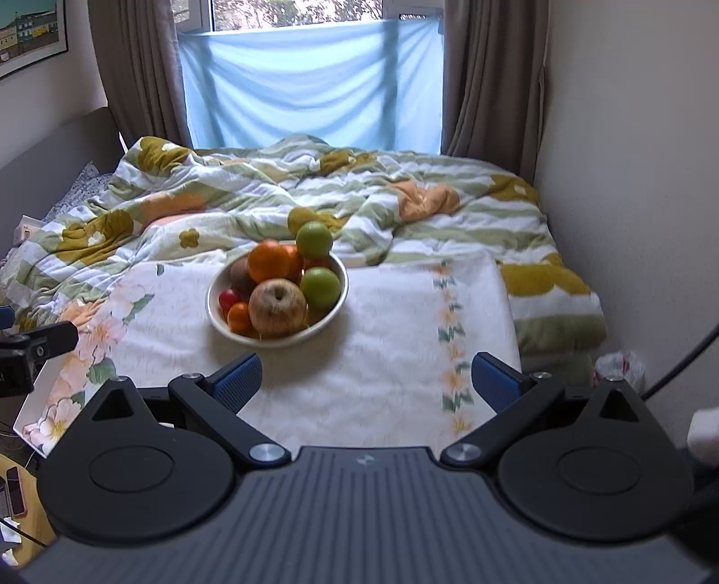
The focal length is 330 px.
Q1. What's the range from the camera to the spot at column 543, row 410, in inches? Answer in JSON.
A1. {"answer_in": 2.7}

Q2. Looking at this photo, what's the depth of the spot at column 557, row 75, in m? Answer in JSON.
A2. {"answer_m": 0.931}

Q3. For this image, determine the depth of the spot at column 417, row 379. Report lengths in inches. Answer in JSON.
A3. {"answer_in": 14.4}

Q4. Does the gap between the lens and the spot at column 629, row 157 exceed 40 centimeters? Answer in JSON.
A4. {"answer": true}

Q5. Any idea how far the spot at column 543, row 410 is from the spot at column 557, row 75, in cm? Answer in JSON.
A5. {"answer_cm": 135.1}

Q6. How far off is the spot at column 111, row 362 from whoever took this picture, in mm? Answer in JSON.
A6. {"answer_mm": 364}

